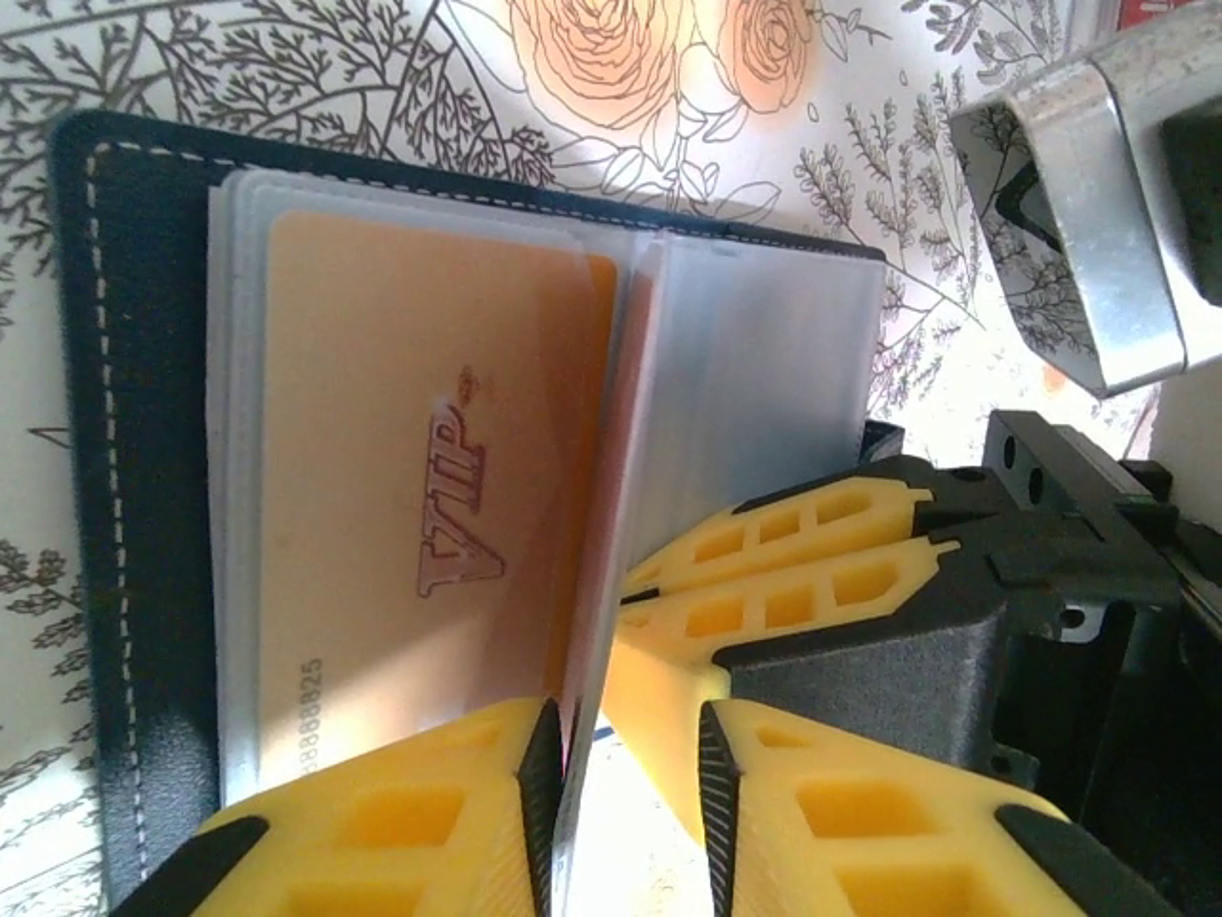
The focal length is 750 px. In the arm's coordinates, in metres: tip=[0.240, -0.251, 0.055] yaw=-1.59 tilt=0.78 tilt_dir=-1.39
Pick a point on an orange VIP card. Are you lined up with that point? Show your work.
Orange VIP card: at (434, 362)
Going straight down, the gripper lands at: (480, 633)
Gap right in the image ≈ -0.005 m
Gap up in the image ≈ 0.044 m
Image right, in the arm's axes = (cos(yaw), sin(yaw)) = (cos(-1.59), sin(-1.59)) = (-0.019, -1.000)
Image up, in the arm's axes = (-sin(yaw), cos(yaw)) = (1.000, -0.019)
Move = gap right × image right + gap up × image up = -0.005 × (-0.019, -1.000) + 0.044 × (1.000, -0.019) = (0.044, 0.004) m
New position = tip + move = (0.240, -0.251) + (0.044, 0.004) = (0.284, -0.247) m
Distance to move = √(0.044² + 0.004²) = 0.044 m
Lined up (within 0.02 m)? 0.044 ≥ 0.02, so no
